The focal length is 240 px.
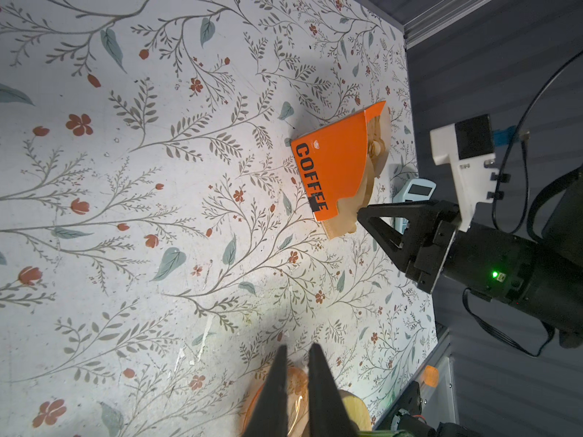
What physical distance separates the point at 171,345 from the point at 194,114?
21.2 centimetres

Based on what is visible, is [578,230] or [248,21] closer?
[578,230]

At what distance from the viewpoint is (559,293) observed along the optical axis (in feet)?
0.59

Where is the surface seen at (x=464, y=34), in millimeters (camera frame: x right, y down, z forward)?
(388, -386, 538)

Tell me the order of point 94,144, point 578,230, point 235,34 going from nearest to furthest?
point 578,230, point 94,144, point 235,34

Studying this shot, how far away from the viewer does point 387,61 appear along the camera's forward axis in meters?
0.51

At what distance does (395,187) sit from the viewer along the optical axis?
1.662 feet

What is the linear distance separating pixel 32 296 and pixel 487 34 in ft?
2.63

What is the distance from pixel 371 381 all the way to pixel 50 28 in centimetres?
56.7

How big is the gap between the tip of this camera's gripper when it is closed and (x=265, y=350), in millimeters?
226

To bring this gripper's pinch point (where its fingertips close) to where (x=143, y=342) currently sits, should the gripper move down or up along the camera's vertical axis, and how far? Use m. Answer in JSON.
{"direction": "down", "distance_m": 0.050}

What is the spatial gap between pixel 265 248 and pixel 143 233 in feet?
0.43

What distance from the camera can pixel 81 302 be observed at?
194mm

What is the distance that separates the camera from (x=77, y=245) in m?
0.19

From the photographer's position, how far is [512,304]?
0.667 ft

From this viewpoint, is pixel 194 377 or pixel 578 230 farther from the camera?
pixel 194 377

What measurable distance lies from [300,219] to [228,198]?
0.351 feet

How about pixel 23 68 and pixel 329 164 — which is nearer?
pixel 23 68

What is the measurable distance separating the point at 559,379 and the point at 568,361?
0.05 m

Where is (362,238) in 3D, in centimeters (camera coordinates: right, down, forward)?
(12.5, 3.3, 42.7)

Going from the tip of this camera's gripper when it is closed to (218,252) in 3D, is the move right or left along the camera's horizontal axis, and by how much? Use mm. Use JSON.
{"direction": "left", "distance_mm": 79}

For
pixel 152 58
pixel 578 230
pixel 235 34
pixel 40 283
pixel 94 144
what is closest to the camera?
pixel 578 230

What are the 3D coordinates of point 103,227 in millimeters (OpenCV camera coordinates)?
(-154, 7, 205)

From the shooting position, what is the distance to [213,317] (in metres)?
0.26

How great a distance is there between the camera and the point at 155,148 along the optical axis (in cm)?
23.0

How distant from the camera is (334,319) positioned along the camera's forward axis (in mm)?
375

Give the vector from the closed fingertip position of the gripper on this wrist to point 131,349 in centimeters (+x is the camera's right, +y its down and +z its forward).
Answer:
(-13.8, 5.4, 11.9)
